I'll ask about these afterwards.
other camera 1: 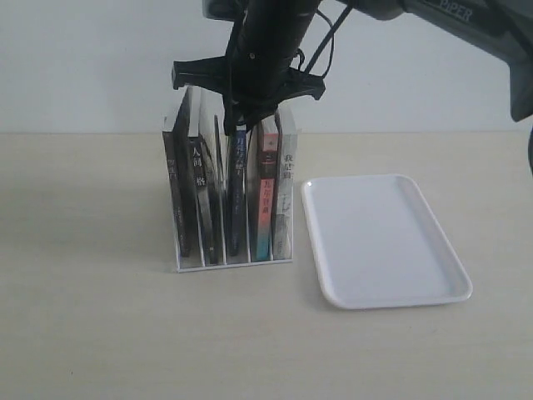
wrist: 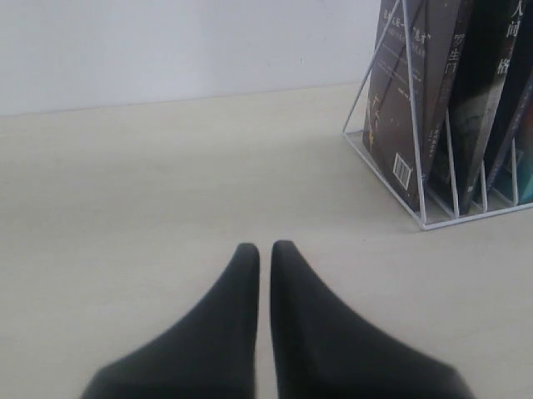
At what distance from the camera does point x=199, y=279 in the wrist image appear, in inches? approx. 14.0 in
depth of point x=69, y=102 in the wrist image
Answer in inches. approx. 25.7 in
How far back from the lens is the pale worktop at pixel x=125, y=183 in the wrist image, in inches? approx. 19.2 in
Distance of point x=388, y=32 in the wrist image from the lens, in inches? approx. 16.8 in
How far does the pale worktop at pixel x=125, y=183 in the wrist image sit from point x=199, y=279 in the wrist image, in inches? approx. 7.5 in
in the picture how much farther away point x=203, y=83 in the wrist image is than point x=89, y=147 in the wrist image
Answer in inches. approx. 3.6 in
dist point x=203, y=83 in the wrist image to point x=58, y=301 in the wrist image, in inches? approx. 16.1 in
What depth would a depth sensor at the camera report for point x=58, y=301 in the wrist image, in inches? approx. 13.7 in
